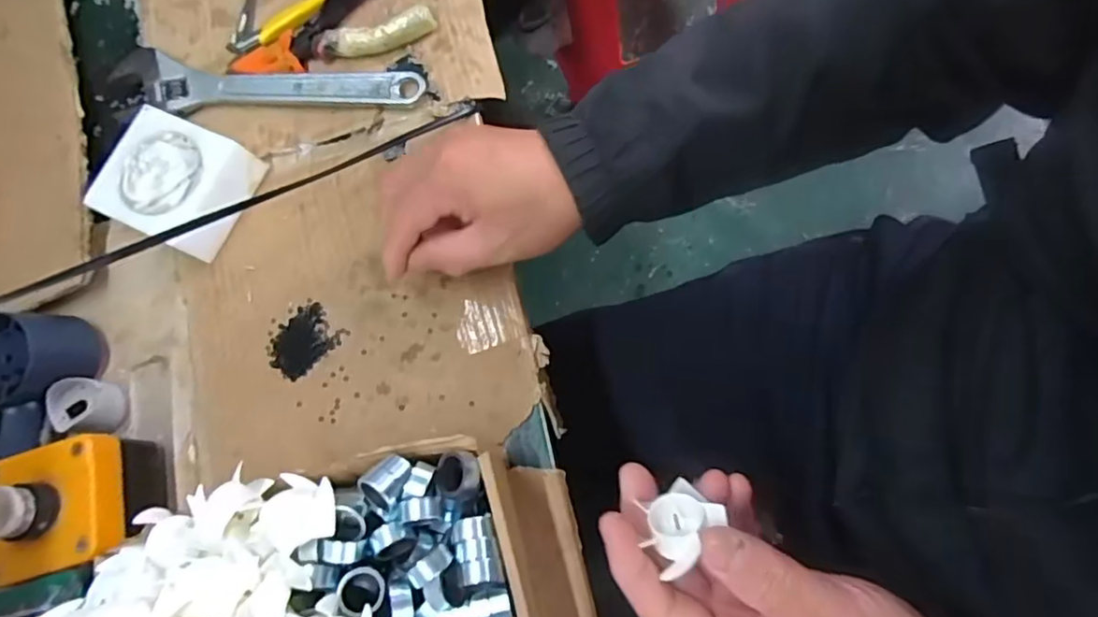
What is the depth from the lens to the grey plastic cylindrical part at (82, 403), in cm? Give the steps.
Opposite edges: (45, 407), (129, 407)
Real size parallel to the image plane ≈ 5.4 cm
Apparent size = 129 - 45 = 84 px
Focal length ≈ 610 px
Depth = focal length * real size / apparent size = 610 * 5.4 / 84 = 39.2 cm
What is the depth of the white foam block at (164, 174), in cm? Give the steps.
Opposite edges: (106, 161), (236, 221)
Real size parallel to the image plane ≈ 10.0 cm
Apparent size = sqrt((236 - 106)^2 + (221 - 161)^2) = 143 px
Depth = focal length * real size / apparent size = 610 * 10.0 / 143 = 42.7 cm
